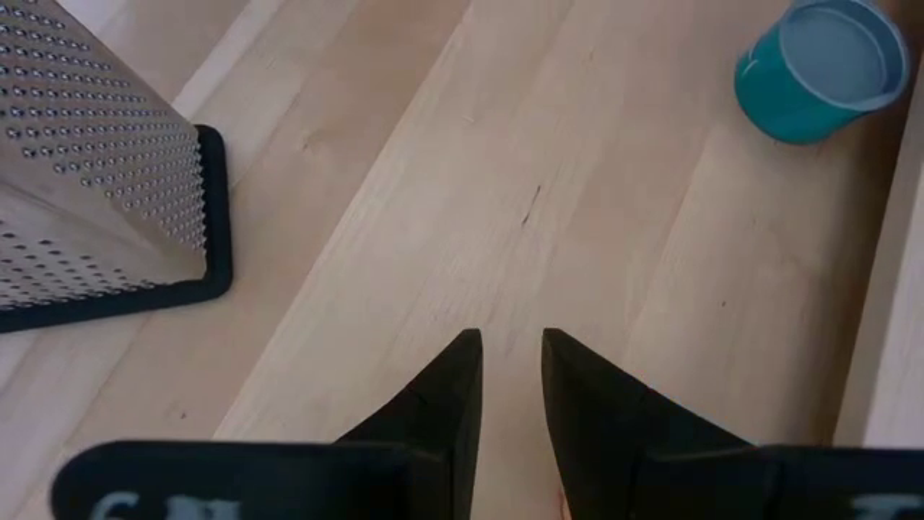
One statement says the box grater is right of the image centre; another says it is left. Which should be rejected, the second or the first?
Answer: The first
Suppose a toy car drives from the box grater straight to the photo's right side. Does it have to cross the middle of the photo?
Answer: Yes
